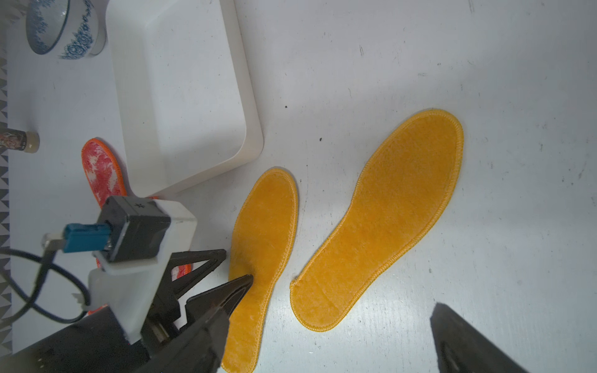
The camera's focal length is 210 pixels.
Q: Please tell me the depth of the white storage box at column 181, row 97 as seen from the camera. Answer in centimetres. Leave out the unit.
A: 29.3
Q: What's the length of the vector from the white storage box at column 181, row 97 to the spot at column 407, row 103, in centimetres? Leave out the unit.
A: 29.5
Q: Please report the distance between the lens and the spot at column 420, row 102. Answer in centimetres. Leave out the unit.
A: 19.7
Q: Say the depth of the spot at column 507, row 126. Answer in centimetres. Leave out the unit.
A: 17.5
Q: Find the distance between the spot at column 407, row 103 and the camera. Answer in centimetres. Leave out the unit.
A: 20.1
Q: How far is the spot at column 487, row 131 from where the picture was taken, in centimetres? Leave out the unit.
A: 17.9
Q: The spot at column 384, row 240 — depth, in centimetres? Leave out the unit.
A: 20.1
